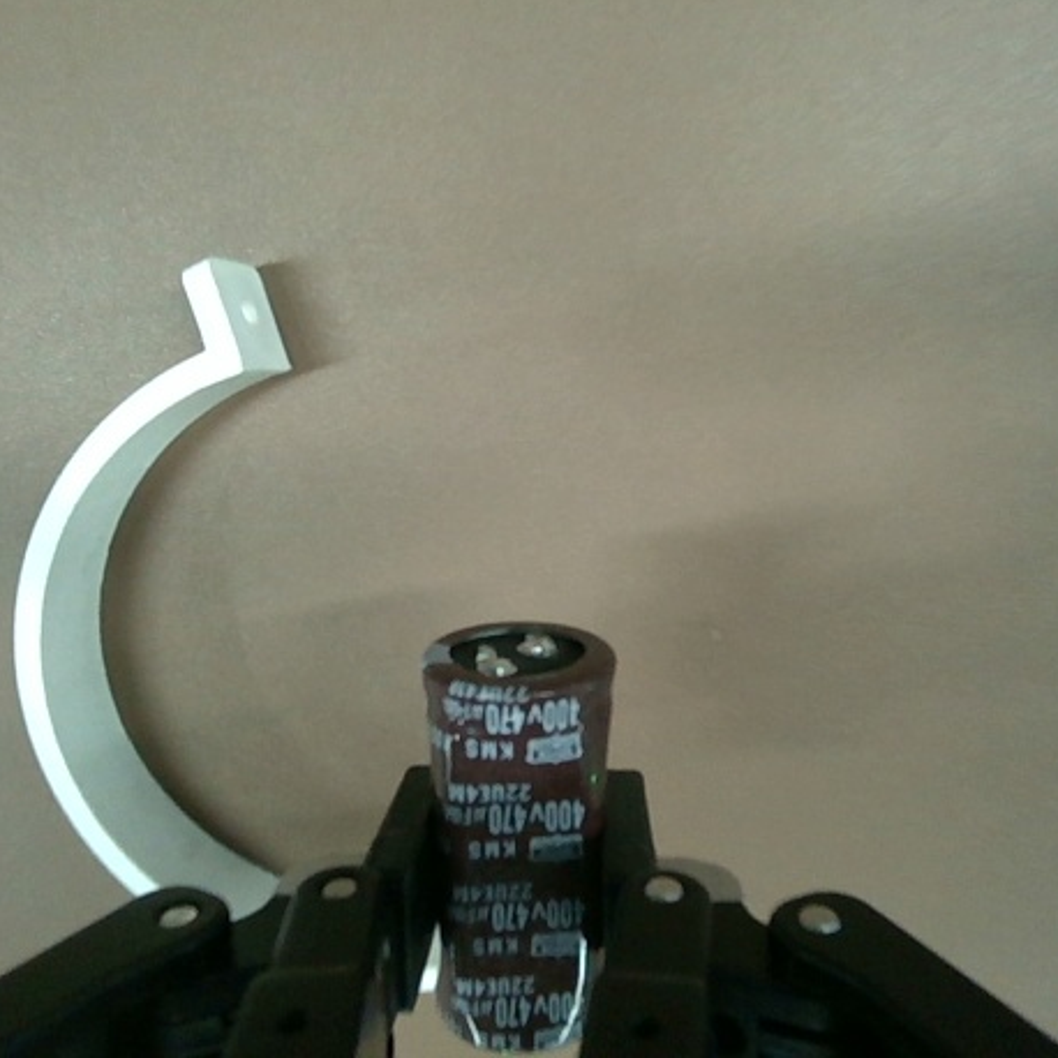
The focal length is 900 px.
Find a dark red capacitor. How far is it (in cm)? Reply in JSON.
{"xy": [518, 793], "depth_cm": 12.8}
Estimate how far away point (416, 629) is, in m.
0.231
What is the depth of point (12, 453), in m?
0.225
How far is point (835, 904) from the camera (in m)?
0.111
